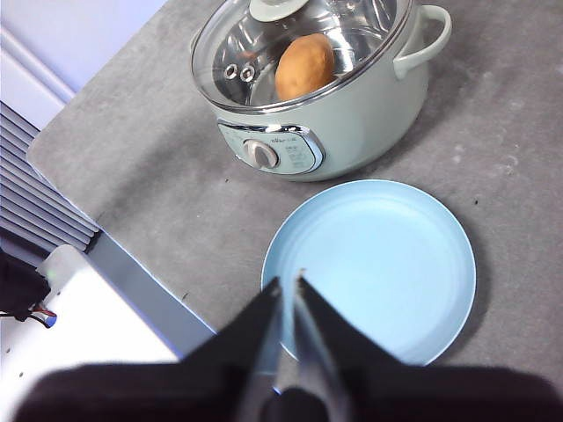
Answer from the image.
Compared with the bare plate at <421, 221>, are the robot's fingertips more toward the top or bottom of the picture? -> bottom
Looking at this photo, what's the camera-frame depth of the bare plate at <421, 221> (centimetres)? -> approximately 39.1 centimeters
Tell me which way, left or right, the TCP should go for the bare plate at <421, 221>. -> right
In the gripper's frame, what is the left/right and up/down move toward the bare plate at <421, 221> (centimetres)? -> right 13.2 centimeters and down 8.0 centimeters
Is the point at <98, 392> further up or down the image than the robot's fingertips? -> down
